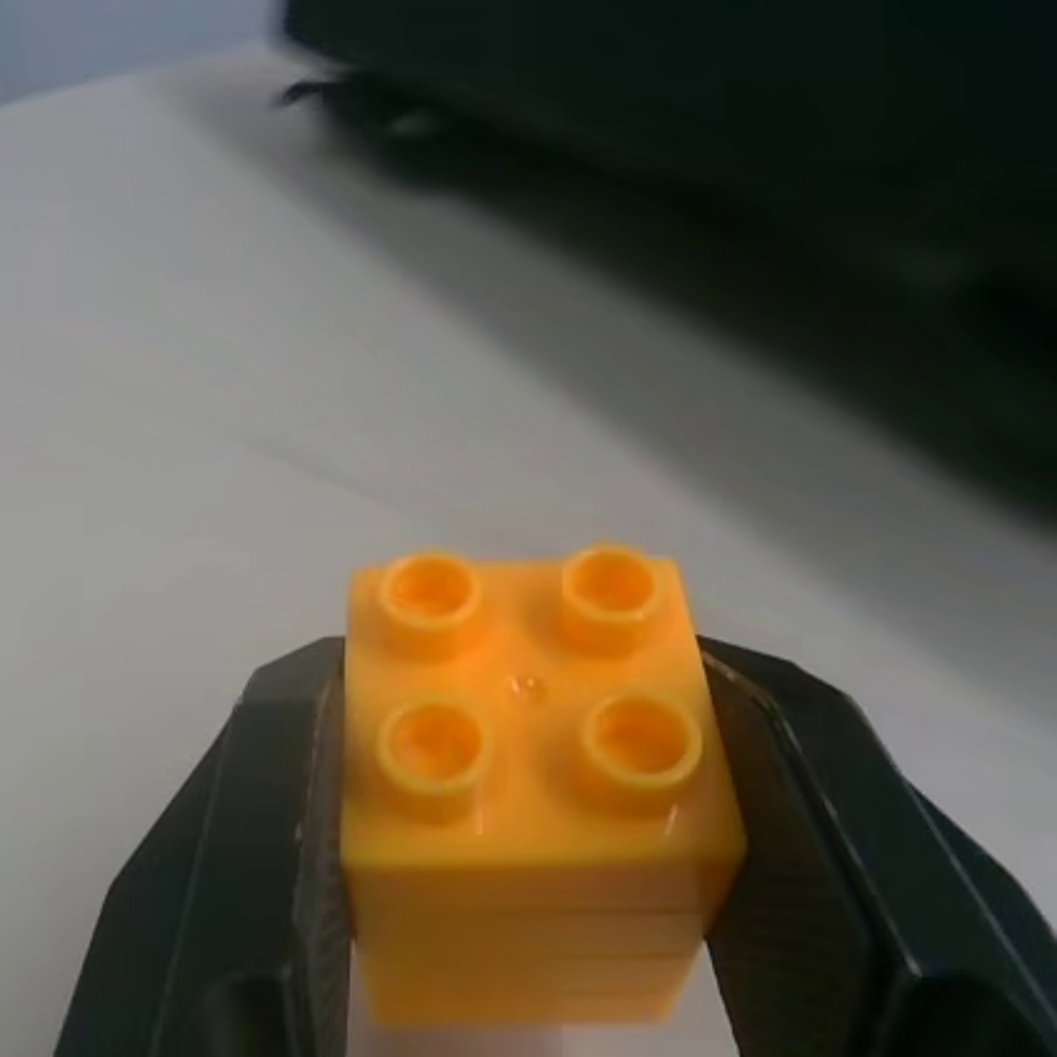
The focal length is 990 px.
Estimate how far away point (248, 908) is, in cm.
6.2
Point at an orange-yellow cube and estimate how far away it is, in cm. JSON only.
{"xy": [543, 845], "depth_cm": 7.5}
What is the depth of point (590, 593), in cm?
8.9
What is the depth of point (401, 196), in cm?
33.9
